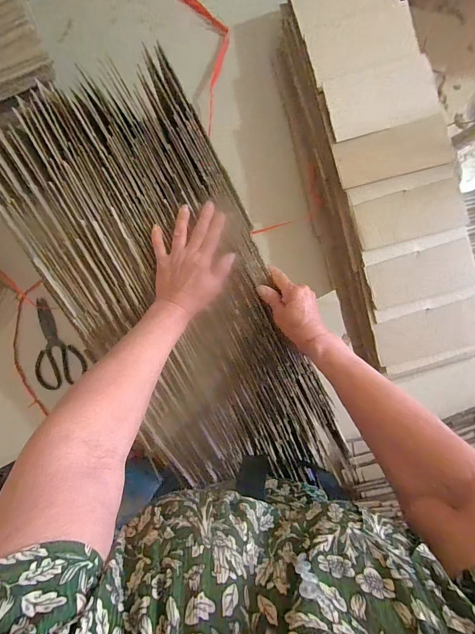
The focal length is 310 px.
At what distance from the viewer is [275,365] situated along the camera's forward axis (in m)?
0.484

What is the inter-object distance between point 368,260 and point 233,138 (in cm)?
35.6

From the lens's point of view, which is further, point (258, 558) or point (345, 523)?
point (345, 523)

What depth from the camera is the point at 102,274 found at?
436 millimetres

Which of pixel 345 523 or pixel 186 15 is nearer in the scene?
pixel 345 523

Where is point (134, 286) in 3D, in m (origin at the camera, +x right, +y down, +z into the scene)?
(-0.157, -0.045, 0.444)

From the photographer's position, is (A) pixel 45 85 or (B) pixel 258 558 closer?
(B) pixel 258 558

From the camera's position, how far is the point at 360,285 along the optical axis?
0.597 m

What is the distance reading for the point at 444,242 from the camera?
1.922 feet

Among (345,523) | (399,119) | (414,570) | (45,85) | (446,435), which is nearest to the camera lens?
(414,570)

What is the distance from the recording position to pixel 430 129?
1.841 ft

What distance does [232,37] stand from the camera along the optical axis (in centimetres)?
59.6

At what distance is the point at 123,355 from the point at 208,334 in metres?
0.157

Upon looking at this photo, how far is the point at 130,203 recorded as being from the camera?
43.1 centimetres

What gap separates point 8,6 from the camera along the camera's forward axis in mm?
367

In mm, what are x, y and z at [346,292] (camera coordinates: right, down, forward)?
(215, -51, 644)

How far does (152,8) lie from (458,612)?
2.941ft

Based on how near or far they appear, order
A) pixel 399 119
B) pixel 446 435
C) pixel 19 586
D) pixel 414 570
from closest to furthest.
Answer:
pixel 19 586, pixel 414 570, pixel 446 435, pixel 399 119

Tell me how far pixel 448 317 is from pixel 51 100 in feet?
2.485

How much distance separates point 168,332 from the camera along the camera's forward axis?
1.254 ft

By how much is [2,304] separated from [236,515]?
628 mm

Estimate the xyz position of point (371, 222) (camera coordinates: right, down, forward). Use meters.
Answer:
(0.234, -0.169, 0.570)

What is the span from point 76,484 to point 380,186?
2.025 feet
